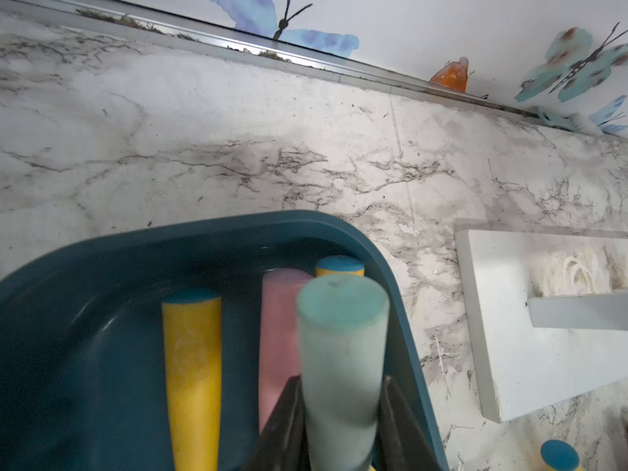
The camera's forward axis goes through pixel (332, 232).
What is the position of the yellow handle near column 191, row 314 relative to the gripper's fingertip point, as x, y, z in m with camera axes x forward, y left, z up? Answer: [0.023, 0.066, 0.019]
